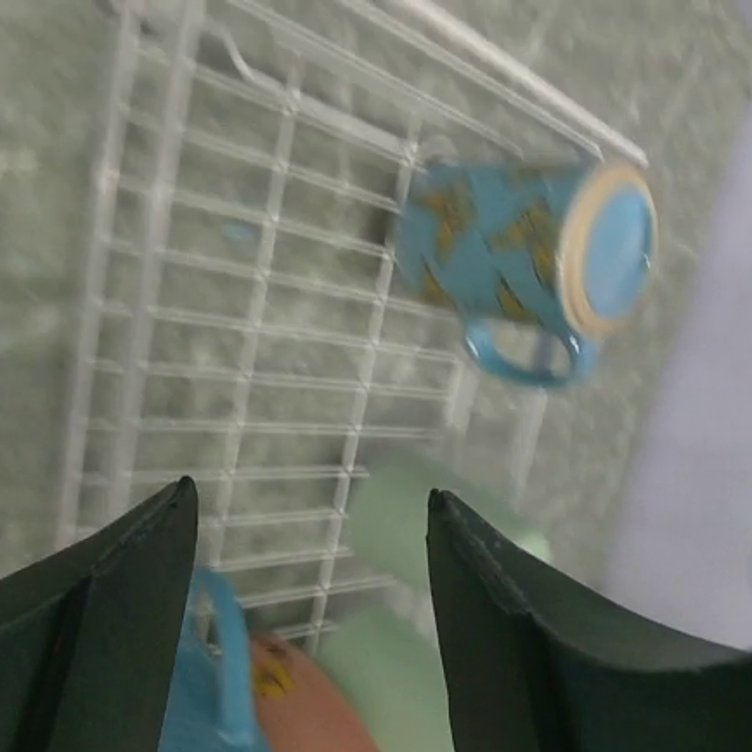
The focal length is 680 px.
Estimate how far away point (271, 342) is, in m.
0.41
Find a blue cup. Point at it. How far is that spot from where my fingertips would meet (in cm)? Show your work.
Where the fingertips would meet: at (312, 501), depth ≈ 14.9 cm
Blue cup: at (532, 246), depth ≈ 32.9 cm
Forward = object depth - fingertip depth = 32.9 - 14.9 = 18.0 cm
Right of the fingertips ≈ 10.0 cm
Down from the fingertips ≈ -10.2 cm
Distance = √(forward² + right² + down²) = √(18.0² + 10.0² + (-10.2)²) = 23.0 cm
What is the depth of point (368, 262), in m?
0.44
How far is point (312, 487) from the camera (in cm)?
46.1
